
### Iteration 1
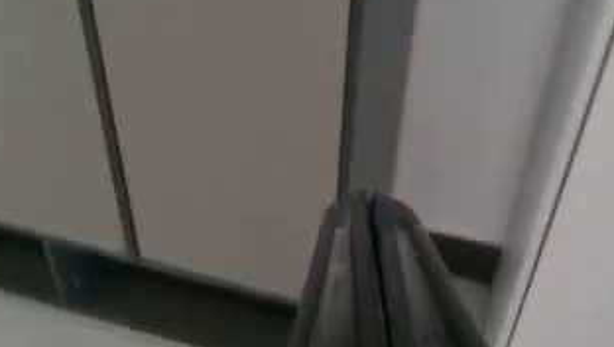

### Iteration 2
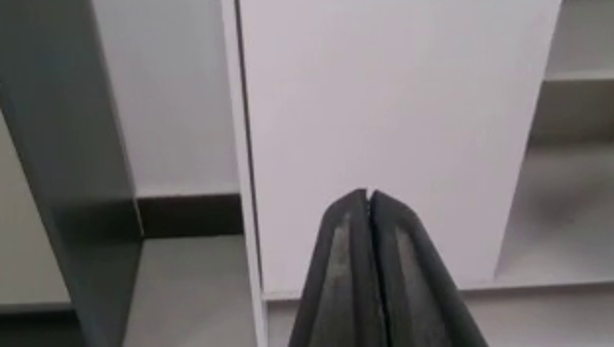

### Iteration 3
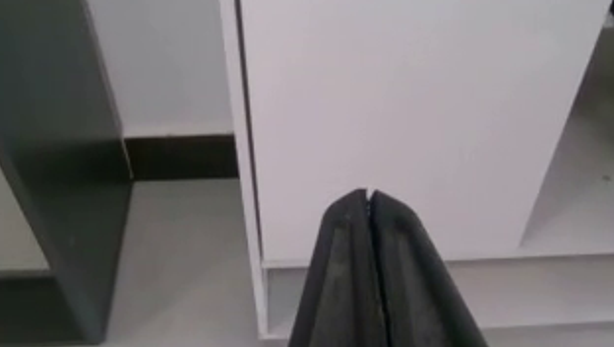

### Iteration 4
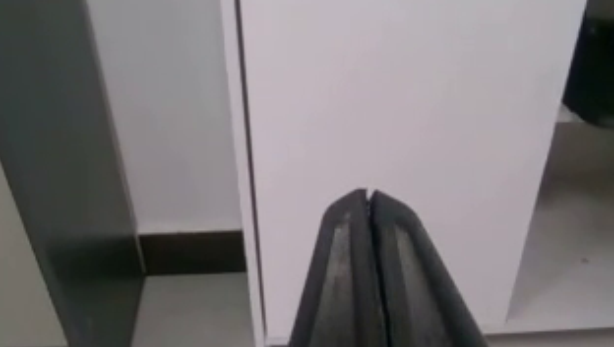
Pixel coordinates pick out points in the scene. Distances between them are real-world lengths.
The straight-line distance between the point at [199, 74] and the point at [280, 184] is 22.5 centimetres.
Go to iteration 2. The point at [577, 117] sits 66.9 centimetres from the camera.
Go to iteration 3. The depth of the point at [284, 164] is 40.7 centimetres.
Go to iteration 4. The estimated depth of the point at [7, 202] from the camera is 41.6 centimetres.
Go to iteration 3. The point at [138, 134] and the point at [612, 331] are 48.7 centimetres apart.
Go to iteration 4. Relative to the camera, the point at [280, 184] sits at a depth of 42.0 centimetres.
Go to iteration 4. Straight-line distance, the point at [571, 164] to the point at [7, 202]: 52.6 centimetres.
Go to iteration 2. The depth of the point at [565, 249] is 55.8 centimetres.
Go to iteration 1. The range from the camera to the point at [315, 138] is 46.9 centimetres.
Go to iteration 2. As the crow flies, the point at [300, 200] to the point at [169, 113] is 24.8 centimetres.
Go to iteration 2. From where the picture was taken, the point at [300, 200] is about 46.8 centimetres away.
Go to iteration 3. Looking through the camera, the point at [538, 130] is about 39.9 centimetres away.
